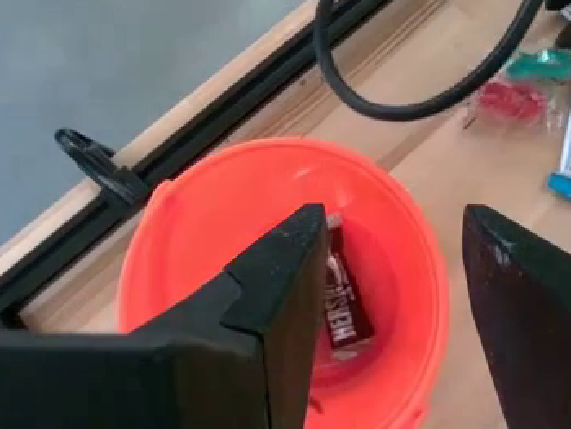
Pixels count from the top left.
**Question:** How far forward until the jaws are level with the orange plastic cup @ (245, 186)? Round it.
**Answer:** Approximately 14 centimetres

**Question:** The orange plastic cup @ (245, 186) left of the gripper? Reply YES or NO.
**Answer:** YES

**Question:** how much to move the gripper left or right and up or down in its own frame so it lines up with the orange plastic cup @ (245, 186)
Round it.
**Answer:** 6 centimetres left / 6 centimetres down

